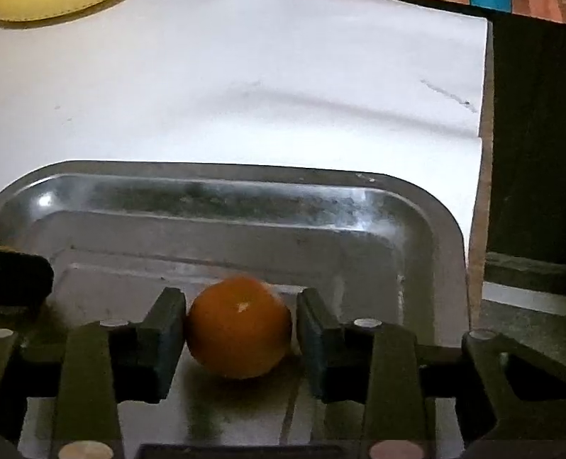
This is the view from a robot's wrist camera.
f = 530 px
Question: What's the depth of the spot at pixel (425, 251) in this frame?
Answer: 19.3 cm

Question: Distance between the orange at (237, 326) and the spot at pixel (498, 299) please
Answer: 96.1 cm

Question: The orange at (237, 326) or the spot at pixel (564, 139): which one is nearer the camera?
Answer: The orange at (237, 326)

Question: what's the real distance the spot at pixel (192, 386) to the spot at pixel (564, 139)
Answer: 79.5 cm

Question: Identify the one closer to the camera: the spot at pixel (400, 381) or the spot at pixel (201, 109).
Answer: The spot at pixel (400, 381)

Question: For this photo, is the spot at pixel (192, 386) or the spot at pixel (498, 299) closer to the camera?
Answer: The spot at pixel (192, 386)

